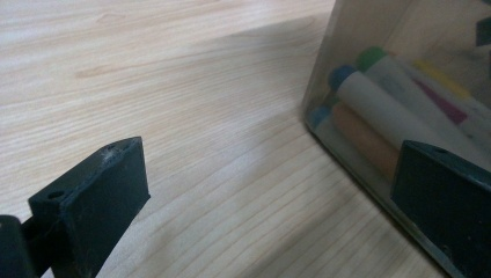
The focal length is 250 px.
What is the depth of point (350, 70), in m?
0.120
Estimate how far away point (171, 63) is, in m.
0.179
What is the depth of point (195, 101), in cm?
16.1
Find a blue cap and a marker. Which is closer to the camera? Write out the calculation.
Blue cap: pixel (342, 72), depth ≈ 12.3 cm
Marker: pixel (400, 126), depth ≈ 9.4 cm
Comparison: 9.4 < 12.3
Closer: marker
